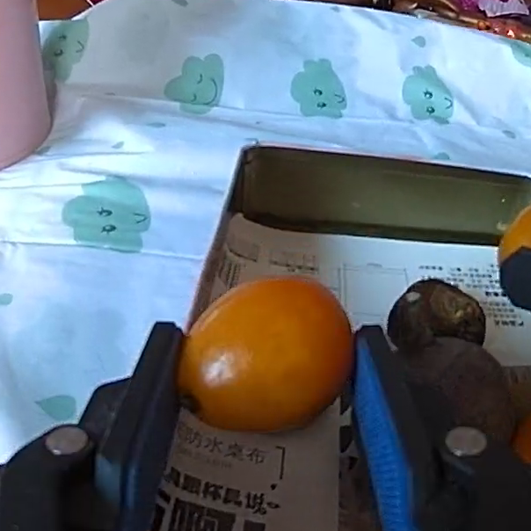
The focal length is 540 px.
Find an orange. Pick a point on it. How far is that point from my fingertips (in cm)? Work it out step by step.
Where the fingertips would meet: at (265, 345), depth ≈ 13.1 cm
Orange: at (265, 359), depth ≈ 10.4 cm
Forward = object depth - fingertip depth = 10.4 - 13.1 = -2.7 cm
Right of the fingertips ≈ 0.0 cm
Down from the fingertips ≈ -0.4 cm
Distance = √(forward² + right² + down²) = √((-2.7)² + 0.0² + (-0.4)²) = 2.7 cm
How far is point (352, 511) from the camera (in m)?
0.141
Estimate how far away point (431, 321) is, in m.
0.185
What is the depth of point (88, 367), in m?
0.179
